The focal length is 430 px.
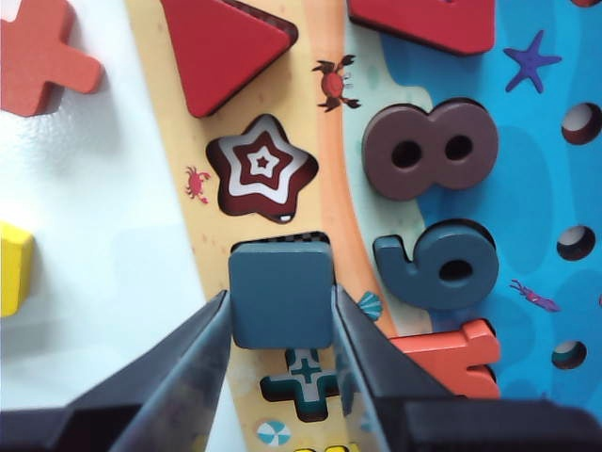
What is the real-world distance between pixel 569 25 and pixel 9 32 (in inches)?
6.21

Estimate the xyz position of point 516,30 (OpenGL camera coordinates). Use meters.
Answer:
(0.061, 0.056, -0.124)

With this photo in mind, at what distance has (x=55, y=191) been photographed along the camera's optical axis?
142 millimetres

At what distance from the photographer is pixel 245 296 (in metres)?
0.126

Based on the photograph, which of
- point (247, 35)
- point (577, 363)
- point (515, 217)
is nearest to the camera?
point (247, 35)

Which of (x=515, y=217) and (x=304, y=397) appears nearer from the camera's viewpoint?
(x=515, y=217)

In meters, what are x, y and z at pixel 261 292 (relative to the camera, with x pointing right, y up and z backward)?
(-0.013, -0.020, -0.125)

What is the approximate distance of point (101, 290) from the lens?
0.153m

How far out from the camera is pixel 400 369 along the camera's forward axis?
73 millimetres

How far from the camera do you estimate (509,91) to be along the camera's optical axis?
130 mm

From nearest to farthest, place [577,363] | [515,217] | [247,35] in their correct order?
[247,35] → [515,217] → [577,363]

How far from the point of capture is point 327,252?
0.411ft

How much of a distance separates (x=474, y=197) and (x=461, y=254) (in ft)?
0.064

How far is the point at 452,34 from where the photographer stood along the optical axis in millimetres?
119

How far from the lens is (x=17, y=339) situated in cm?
15.3

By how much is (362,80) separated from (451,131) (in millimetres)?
31

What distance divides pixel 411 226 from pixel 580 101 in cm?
6.3

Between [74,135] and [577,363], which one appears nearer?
[74,135]

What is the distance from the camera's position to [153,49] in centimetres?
13.0

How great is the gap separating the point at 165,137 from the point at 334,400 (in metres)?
0.119

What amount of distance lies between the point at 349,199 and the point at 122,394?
0.094 metres

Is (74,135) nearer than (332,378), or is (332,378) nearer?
(74,135)

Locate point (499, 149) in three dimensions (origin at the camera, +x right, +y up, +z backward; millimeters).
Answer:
(60, 24, -135)
